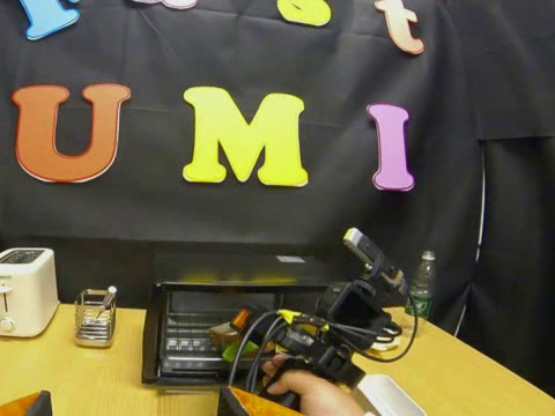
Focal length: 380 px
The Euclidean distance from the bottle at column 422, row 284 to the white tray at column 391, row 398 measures 362 mm.
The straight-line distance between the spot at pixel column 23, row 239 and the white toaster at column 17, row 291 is 299 mm.
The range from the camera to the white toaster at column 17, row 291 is 499 mm.
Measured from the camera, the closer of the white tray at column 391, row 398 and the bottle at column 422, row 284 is the white tray.
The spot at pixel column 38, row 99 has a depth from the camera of 749 mm.
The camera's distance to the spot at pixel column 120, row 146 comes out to 833 mm.
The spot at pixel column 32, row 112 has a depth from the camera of 744 mm.
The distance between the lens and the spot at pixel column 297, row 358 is 336 mm.
